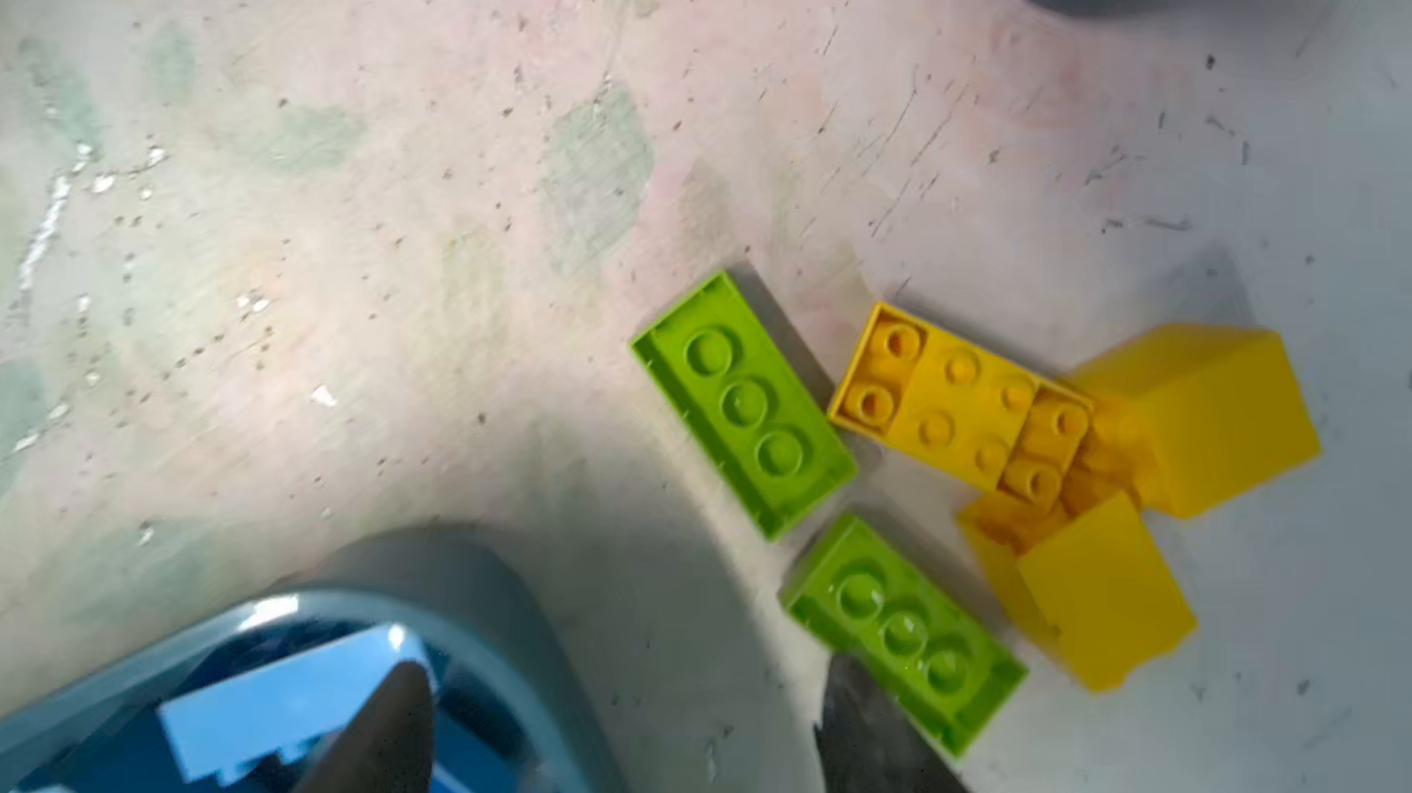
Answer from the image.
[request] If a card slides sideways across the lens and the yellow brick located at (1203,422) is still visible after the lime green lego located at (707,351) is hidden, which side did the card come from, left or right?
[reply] left
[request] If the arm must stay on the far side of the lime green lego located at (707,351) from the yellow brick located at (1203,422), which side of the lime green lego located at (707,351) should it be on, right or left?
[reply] left
